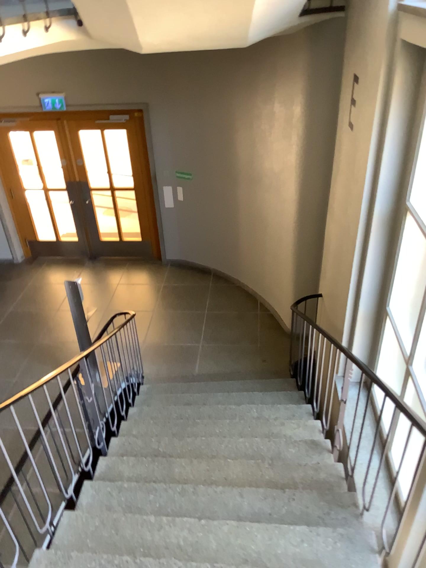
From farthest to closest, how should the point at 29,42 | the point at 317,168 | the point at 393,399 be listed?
the point at 317,168, the point at 29,42, the point at 393,399

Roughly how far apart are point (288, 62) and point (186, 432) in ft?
11.6

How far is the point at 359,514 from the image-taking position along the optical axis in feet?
8.10

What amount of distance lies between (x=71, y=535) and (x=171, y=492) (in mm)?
597

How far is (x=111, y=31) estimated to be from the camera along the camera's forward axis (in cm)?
341

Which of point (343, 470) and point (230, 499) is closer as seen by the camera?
point (230, 499)

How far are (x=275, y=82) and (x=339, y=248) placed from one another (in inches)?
81.1

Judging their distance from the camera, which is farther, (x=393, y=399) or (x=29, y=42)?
(x=29, y=42)

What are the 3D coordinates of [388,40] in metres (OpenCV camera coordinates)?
(1.02, -1.38, 2.71)

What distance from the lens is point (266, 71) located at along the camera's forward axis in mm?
4902

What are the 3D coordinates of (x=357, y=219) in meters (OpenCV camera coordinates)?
(1.08, -0.43, 3.48)

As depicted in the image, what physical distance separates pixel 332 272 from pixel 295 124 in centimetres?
167

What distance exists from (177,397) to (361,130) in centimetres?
278

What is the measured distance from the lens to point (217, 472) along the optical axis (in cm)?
294

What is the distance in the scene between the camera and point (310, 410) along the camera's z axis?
403 cm

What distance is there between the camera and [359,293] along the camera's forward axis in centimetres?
375

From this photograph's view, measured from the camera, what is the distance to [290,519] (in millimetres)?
2451

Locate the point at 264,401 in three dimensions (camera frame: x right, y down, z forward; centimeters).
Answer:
(47, 112, 424)

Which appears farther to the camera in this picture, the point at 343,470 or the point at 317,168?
the point at 317,168

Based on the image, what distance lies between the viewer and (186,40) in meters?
3.42

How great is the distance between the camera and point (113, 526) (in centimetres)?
243

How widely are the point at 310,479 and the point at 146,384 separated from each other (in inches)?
89.9

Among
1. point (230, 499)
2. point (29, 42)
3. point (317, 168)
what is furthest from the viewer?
point (317, 168)
